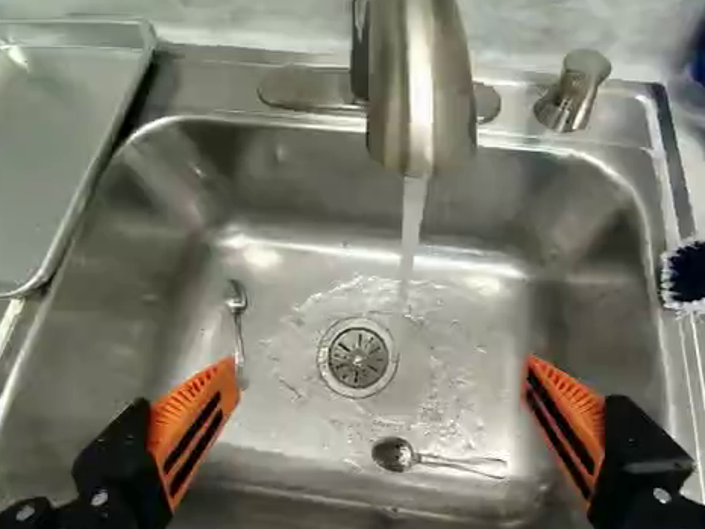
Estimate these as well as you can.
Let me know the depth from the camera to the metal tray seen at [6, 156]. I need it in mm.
around 373 mm
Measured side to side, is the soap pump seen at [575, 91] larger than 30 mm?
yes
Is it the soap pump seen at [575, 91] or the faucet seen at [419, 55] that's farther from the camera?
the soap pump
